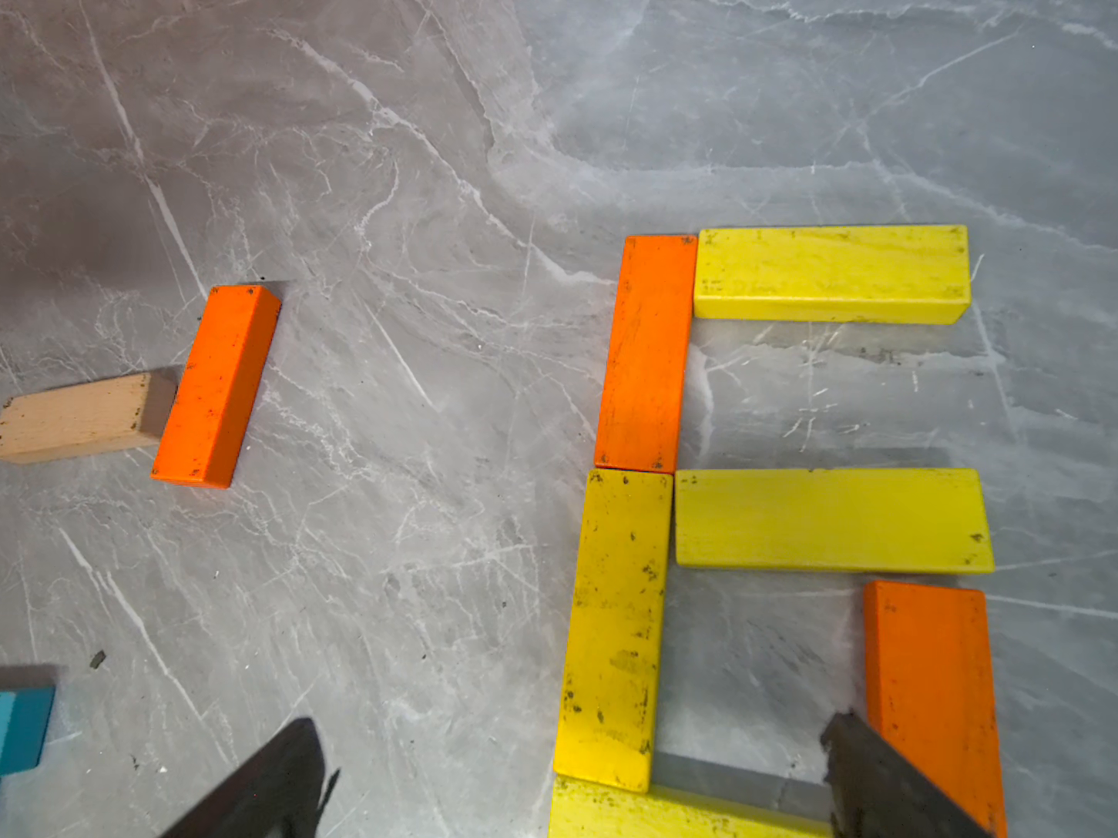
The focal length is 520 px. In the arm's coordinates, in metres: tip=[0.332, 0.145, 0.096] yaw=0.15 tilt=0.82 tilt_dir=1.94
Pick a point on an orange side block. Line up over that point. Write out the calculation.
Orange side block: pixel (928, 652)
Where the gripper would land: (628, 706)
Offset right in the picture ≈ 0.085 m
Offset up in the picture ≈ 0.015 m
Picture right, in the arm's axes = (cos(yaw), sin(yaw)) = (cos(0.15), sin(0.15)) = (0.989, 0.149)
Picture up, in the arm's axes = (-sin(yaw), cos(yaw)) = (-0.149, 0.989)
Move = offset right · picture right + offset up · picture up = 0.085 · (0.989, 0.149) + 0.015 · (-0.149, 0.989) = (0.082, 0.028) m
Goal = tip + move = (0.332, 0.145) + (0.082, 0.028) = (0.414, 0.173) m
Distance to move = √(0.082² + 0.028²) = 0.087 m
Lined up before the move (within 0.02 m)? 0.087 ≥ 0.02, so no
